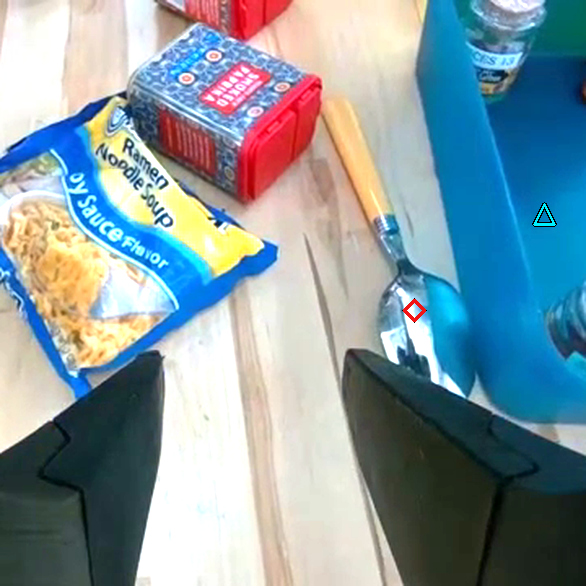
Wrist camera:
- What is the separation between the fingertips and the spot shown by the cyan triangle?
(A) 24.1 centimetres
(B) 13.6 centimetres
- A
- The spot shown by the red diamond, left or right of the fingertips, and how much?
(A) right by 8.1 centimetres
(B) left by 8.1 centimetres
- A
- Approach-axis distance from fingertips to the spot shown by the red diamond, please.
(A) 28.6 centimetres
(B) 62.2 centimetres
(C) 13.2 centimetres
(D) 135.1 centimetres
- C
